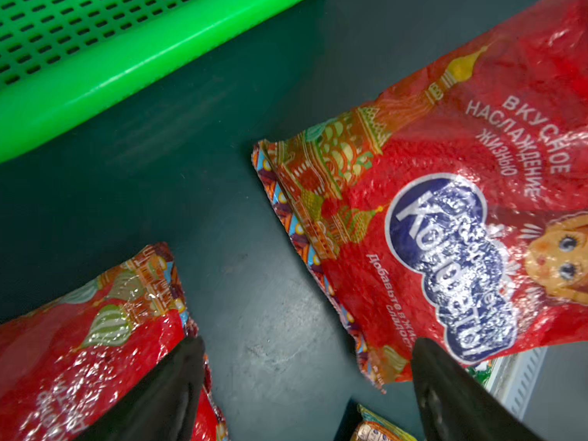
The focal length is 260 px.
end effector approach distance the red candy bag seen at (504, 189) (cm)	7
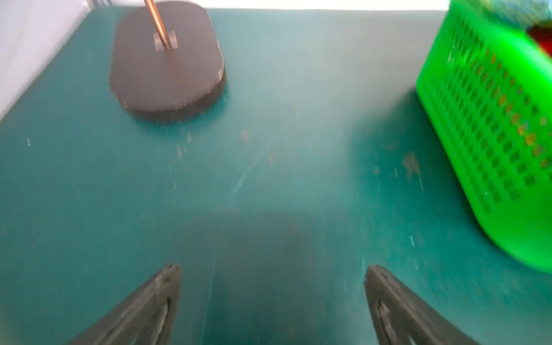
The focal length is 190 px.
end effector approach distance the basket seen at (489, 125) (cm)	7
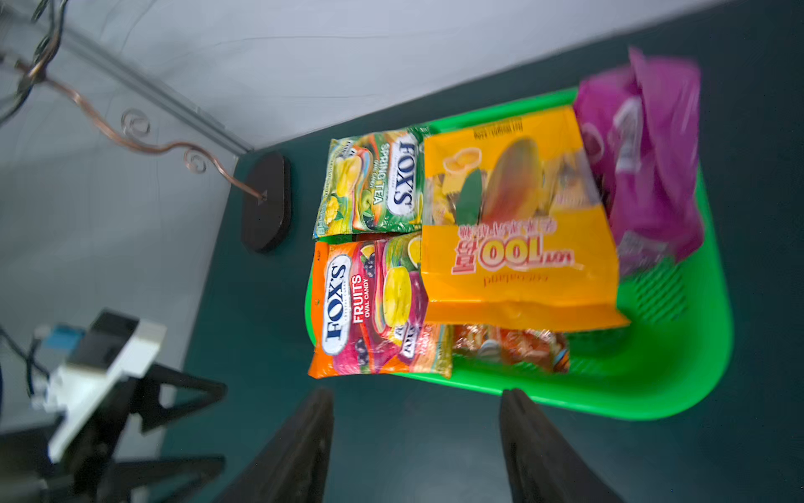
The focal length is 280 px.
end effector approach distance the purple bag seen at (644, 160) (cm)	13
